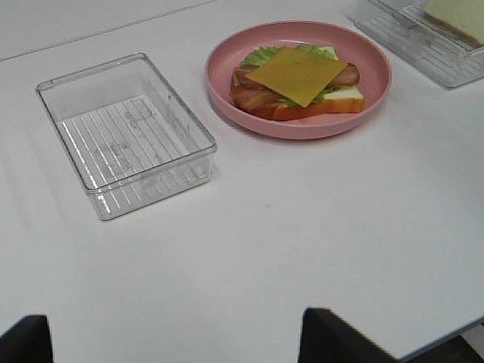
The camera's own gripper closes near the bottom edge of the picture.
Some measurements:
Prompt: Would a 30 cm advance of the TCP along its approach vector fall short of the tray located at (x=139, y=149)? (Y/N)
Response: Y.

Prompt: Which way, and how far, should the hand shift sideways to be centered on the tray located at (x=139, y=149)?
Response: Close to 30 mm to the left.

